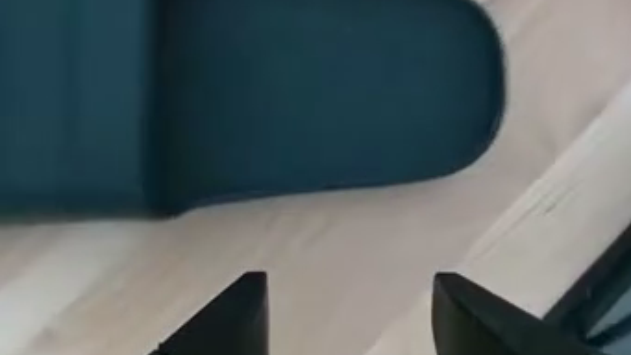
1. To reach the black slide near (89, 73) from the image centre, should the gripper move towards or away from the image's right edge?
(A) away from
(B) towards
(A)
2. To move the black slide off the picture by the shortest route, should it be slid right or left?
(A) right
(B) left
(B)
